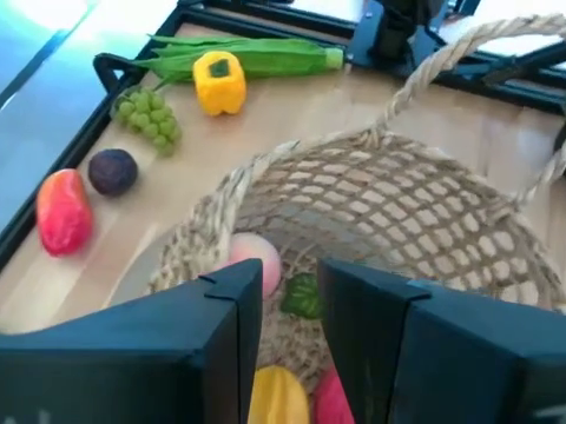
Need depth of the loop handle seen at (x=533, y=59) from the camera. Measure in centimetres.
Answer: 54.3 cm.
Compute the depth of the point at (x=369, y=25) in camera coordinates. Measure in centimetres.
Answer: 65.4 cm.
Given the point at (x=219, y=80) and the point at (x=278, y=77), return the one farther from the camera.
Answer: The point at (x=278, y=77).
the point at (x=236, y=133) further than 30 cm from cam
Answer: Yes.
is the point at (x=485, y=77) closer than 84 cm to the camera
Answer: Yes.
